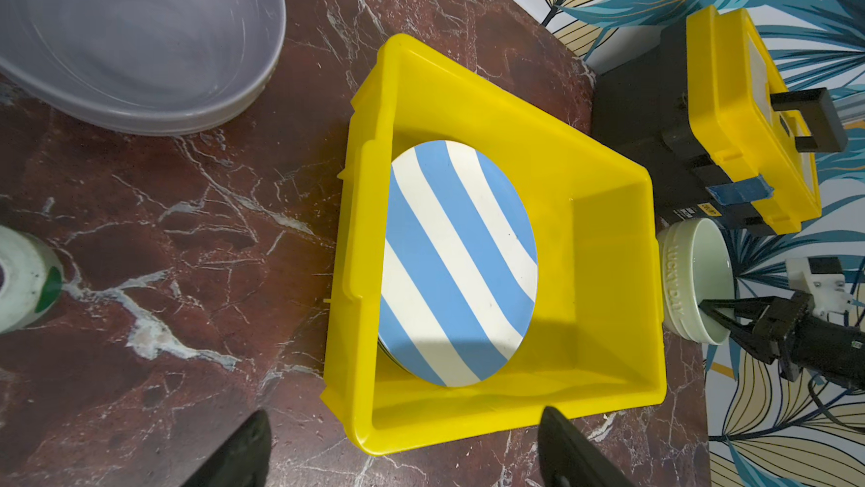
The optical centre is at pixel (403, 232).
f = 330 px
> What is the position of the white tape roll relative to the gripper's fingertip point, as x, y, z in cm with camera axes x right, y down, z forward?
(-19.1, -2.0, 7.1)
